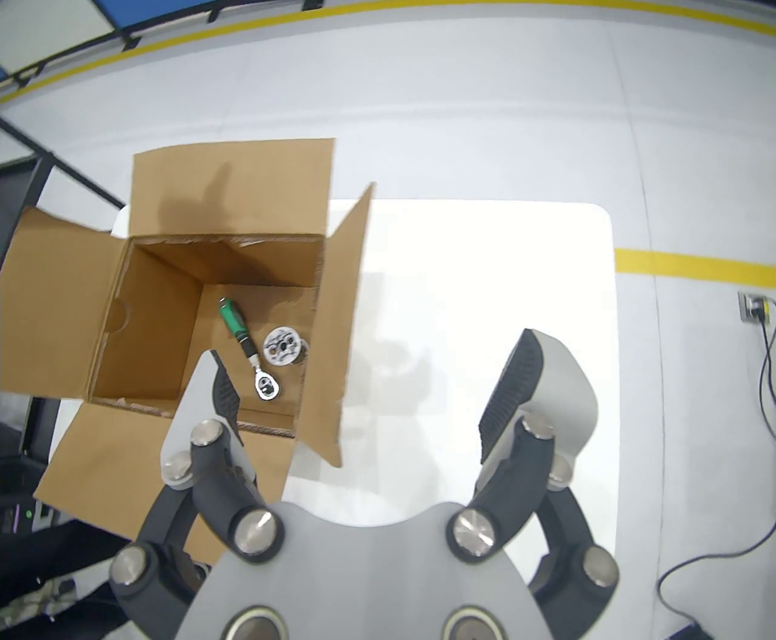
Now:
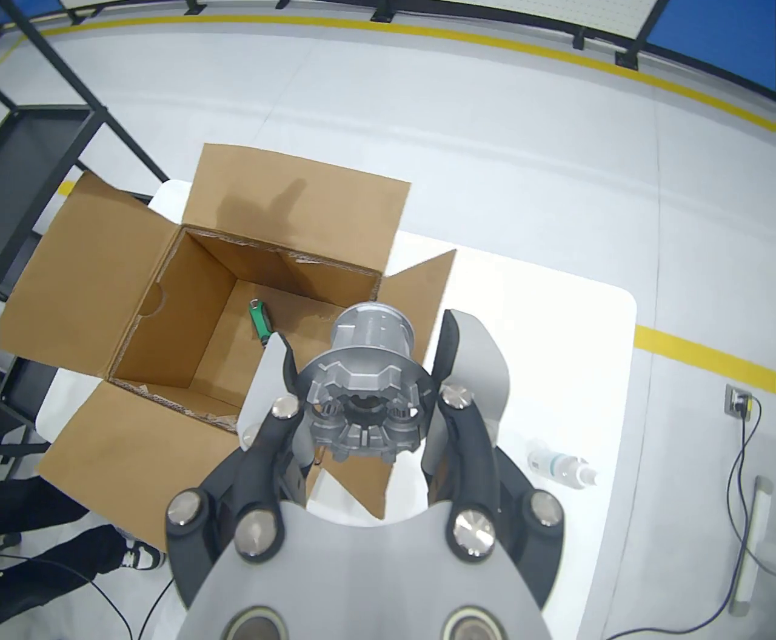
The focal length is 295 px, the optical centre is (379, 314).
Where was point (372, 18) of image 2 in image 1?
[303, 8]
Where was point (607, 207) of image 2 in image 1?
[578, 138]
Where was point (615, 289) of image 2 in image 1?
[582, 206]
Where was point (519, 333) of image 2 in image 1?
[491, 272]
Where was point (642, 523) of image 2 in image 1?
[677, 447]
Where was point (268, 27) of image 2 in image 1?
[203, 43]
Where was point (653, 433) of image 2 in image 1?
[670, 354]
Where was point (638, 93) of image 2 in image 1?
[586, 17]
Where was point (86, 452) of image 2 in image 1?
[76, 469]
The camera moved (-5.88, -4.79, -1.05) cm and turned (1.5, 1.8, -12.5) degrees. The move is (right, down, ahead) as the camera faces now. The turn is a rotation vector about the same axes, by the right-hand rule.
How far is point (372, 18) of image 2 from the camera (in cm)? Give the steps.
Match in image 1: (303, 8)
Lens distortion: too large to triangulate
Estimated depth ≈ 176.6 cm
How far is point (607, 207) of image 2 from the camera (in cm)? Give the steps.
Match in image 1: (578, 138)
Lens distortion: too large to triangulate
Estimated depth ≈ 127.5 cm
